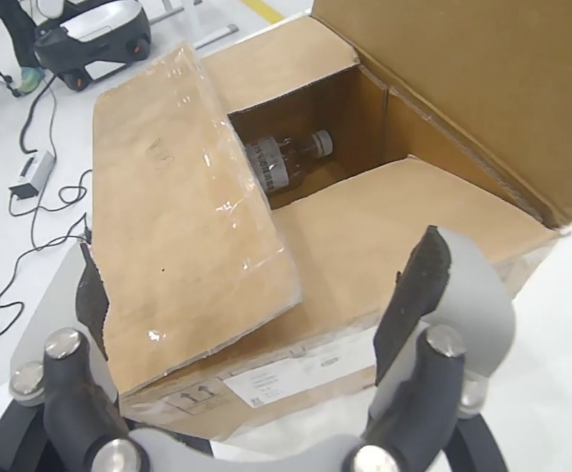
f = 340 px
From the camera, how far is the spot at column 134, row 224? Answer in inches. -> 8.3
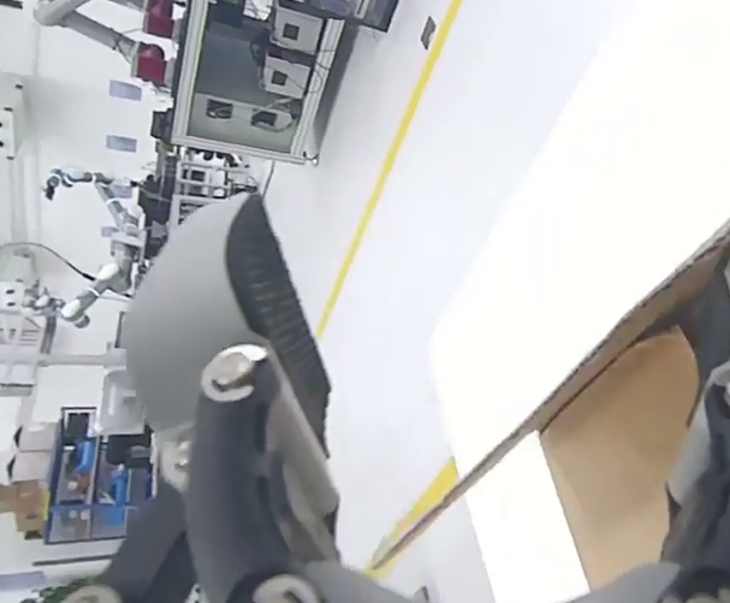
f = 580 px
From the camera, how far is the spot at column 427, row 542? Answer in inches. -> 83.3
